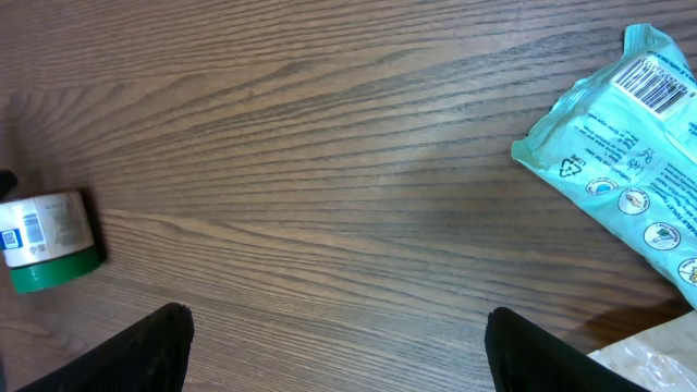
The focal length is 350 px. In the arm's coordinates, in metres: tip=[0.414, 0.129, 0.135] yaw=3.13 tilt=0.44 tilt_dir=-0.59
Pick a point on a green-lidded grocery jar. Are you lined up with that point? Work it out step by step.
Green-lidded grocery jar: pixel (49, 250)
Going straight down, the gripper lands at: (429, 211)
Offset right in the picture ≈ -0.323 m
Offset up in the picture ≈ -0.058 m
Picture right, in the arm's axes = (cos(yaw), sin(yaw)) = (cos(3.13), sin(3.13)) = (-1.000, 0.012)
Picture up, in the arm's axes = (-sin(yaw), cos(yaw)) = (-0.012, -1.000)
Move = offset right × picture right + offset up × picture up = -0.323 × (-1.000, 0.012) + (-0.058) × (-0.012, -1.000) = (0.324, 0.054) m
Goal = tip + move = (0.414, 0.129) + (0.324, 0.054) = (0.738, 0.183) m
Length of the move = √(0.324² + 0.054²) = 0.328 m
Lined up (within 0.02 m)? 0.328 ≥ 0.02, so no
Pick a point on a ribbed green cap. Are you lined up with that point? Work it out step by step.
Ribbed green cap: pixel (37, 277)
Going straight down, the gripper lands at: (429, 211)
Offset right in the picture ≈ -0.332 m
Offset up in the picture ≈ -0.081 m
Picture right, in the arm's axes = (cos(yaw), sin(yaw)) = (cos(3.13), sin(3.13)) = (-1.000, 0.012)
Picture up, in the arm's axes = (-sin(yaw), cos(yaw)) = (-0.012, -1.000)
Move = offset right × picture right + offset up × picture up = -0.332 × (-1.000, 0.012) + (-0.081) × (-0.012, -1.000) = (0.333, 0.077) m
Goal = tip + move = (0.414, 0.129) + (0.333, 0.077) = (0.747, 0.206) m
Length of the move = √(0.333² + 0.077²) = 0.342 m
Lined up (within 0.02 m)? 0.342 ≥ 0.02, so no
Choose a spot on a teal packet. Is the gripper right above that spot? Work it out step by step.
Teal packet: pixel (611, 146)
Going straight down, the gripper lands at: (429, 211)
Offset right in the picture ≈ 0.085 m
Offset up in the picture ≈ 0.045 m
Picture right, in the arm's axes = (cos(yaw), sin(yaw)) = (cos(3.13), sin(3.13)) = (-1.000, 0.012)
Picture up, in the arm's axes = (-sin(yaw), cos(yaw)) = (-0.012, -1.000)
Move = offset right × picture right + offset up × picture up = 0.085 × (-1.000, 0.012) + 0.045 × (-0.012, -1.000) = (-0.086, -0.044) m
Goal = tip + move = (0.414, 0.129) + (-0.086, -0.044) = (0.328, 0.085) m
Length of the move = √((-0.086)² + (-0.044)²) = 0.097 m
Lined up (within 0.02 m)? 0.097 ≥ 0.02, so no
